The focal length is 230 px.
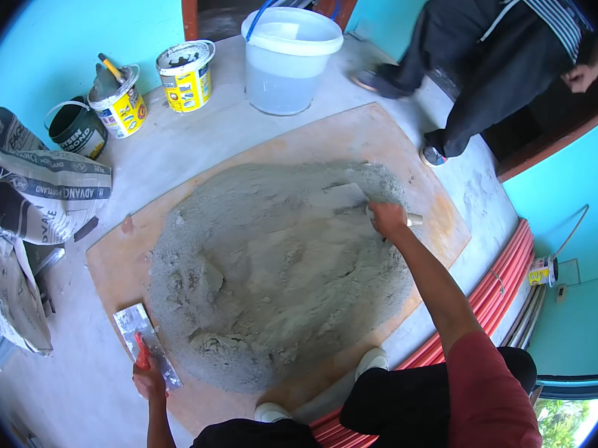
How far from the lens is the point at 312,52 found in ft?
1.507

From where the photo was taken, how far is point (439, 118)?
0.867 metres

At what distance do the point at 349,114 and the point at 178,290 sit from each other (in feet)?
2.613

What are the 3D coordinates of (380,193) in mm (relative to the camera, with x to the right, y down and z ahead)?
(230, -86, 613)

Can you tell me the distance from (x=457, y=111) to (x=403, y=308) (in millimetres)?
670

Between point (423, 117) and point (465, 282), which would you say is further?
point (423, 117)

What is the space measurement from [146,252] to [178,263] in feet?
0.428

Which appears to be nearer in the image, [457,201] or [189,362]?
[189,362]

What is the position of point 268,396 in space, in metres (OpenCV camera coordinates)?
(-0.080, 0.444, 0.465)

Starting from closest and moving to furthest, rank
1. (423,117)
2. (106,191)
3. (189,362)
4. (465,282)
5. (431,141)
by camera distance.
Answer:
(189,362) → (106,191) → (465,282) → (431,141) → (423,117)

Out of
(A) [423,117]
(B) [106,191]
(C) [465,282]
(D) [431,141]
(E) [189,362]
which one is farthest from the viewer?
(A) [423,117]

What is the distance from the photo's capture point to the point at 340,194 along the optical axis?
585 millimetres

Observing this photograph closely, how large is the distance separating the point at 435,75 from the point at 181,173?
63.02 inches

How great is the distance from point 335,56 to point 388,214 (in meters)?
0.825

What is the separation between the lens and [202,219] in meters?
0.510

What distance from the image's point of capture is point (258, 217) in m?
0.569

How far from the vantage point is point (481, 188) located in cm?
85.1

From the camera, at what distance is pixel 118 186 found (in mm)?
535

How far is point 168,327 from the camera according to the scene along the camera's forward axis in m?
0.442

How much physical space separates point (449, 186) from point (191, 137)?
0.976m

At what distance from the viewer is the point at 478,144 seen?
942mm

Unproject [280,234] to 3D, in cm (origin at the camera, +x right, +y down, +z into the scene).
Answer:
(-4.7, 2.8, 59.3)

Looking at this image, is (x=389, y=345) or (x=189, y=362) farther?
(x=389, y=345)
